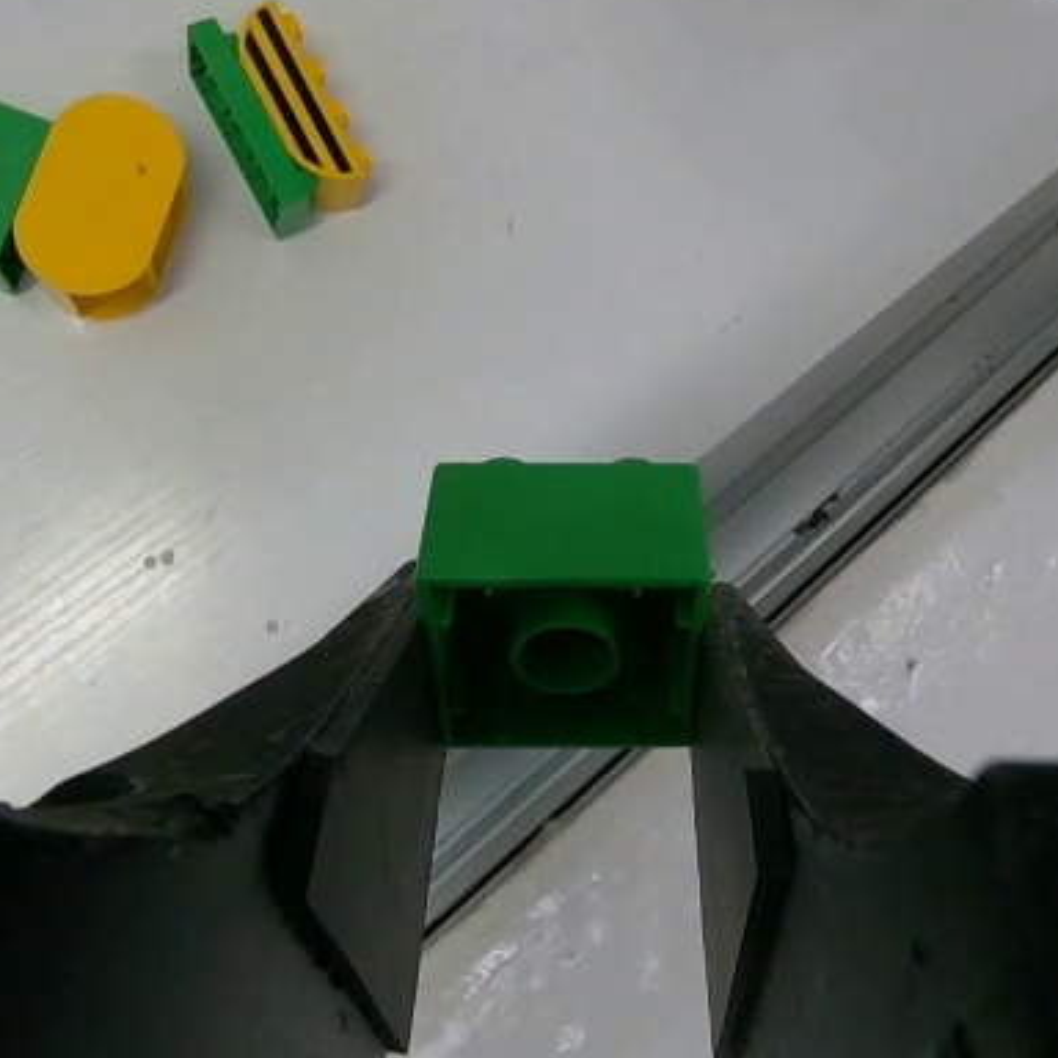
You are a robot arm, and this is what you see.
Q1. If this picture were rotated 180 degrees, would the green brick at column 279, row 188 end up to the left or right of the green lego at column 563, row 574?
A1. right

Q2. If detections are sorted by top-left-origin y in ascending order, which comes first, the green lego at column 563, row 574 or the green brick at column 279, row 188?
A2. the green brick

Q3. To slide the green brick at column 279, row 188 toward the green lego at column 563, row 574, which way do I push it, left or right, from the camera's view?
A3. right

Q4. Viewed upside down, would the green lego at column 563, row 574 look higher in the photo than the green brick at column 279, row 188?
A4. yes

